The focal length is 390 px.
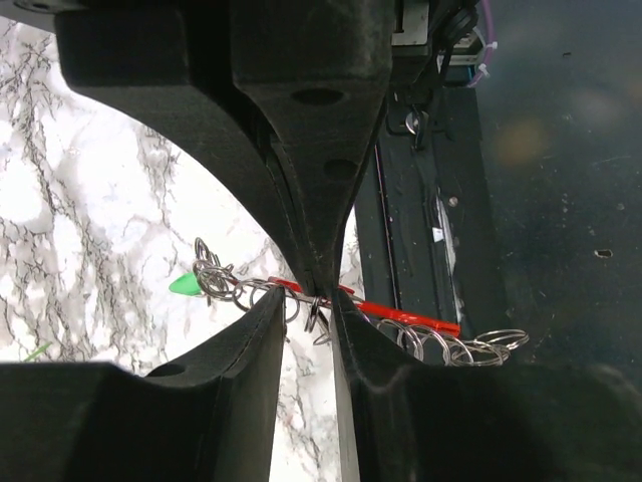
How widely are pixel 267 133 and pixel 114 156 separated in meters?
0.377

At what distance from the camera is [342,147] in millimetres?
81

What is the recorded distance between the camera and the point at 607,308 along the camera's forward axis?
17.96 inches

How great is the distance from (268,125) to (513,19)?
54.1 cm

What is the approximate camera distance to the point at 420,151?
1.473 feet

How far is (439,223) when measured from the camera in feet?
1.448

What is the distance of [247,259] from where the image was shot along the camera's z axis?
0.405 metres

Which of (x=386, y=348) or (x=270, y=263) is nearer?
(x=386, y=348)

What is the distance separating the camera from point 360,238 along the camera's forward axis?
428 mm

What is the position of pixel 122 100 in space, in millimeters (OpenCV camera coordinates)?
(-33, -24, 64)

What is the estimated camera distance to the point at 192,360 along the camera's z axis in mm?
80

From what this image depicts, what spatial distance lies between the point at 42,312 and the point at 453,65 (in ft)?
1.696

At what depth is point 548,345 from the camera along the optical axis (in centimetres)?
43.8

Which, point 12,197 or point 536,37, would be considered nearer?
point 12,197

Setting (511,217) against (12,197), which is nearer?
(12,197)

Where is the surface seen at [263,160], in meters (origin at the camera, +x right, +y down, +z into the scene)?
(-0.014, -0.020, 0.091)

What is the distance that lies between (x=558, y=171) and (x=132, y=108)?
517 mm

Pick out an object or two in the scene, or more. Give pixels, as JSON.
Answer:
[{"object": "green-headed key", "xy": [184, 284]}]
